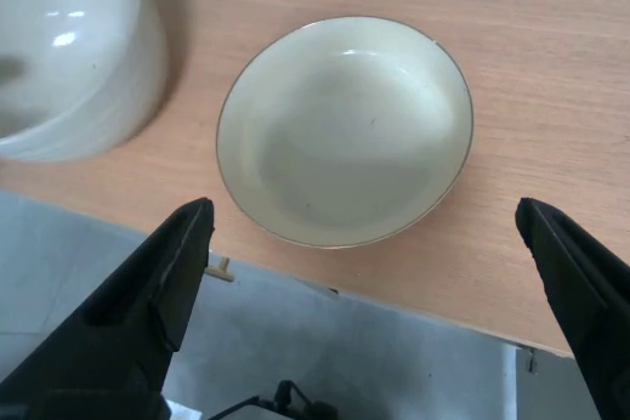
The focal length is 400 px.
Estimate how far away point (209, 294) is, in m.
1.06
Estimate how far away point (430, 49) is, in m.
0.23
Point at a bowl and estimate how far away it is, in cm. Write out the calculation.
Pixel: (344, 140)
Edge pixels: (217, 132), (471, 132)
Size in pixels = 471 − 217 = 254 px
Physical size ≈ 14.7 cm
Depth = focal length × physical size ÷ size in pixels = 400 × 14.7 ÷ 254 = 23.1 cm
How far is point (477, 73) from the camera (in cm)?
25.0
